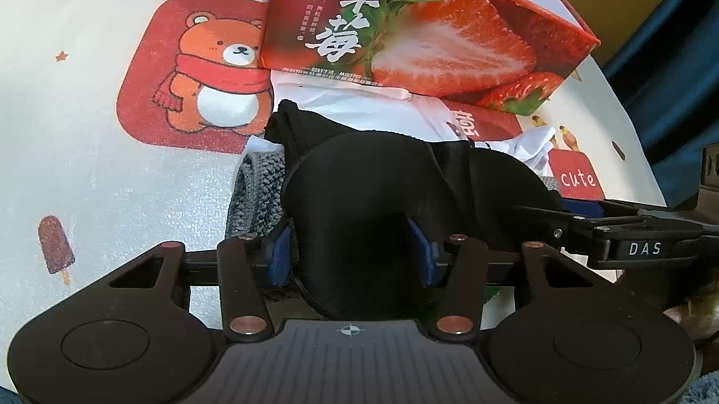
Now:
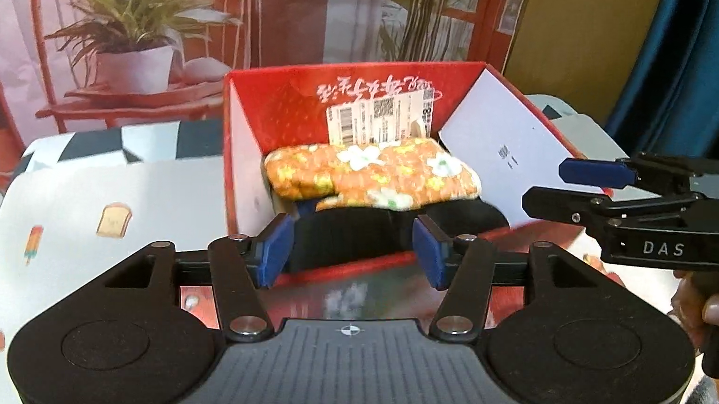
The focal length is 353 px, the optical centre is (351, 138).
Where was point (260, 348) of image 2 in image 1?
on the gripper
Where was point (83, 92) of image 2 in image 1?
out of view
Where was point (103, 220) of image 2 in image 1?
out of view
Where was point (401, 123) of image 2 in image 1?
out of view
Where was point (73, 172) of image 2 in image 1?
out of view
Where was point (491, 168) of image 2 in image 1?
hidden
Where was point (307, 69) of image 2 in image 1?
out of view
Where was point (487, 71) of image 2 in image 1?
out of view
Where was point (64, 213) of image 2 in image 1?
out of view
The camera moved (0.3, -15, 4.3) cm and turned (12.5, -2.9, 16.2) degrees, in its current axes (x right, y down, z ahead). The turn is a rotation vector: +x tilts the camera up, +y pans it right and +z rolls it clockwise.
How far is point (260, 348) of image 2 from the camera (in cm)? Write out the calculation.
Match in image 1: it moves with the camera, so can't triangulate
Depth by eye ~ 5.3 cm
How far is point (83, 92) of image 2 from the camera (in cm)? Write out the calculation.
Match in image 1: out of view, so can't triangulate
Depth by eye ~ 49.5 cm
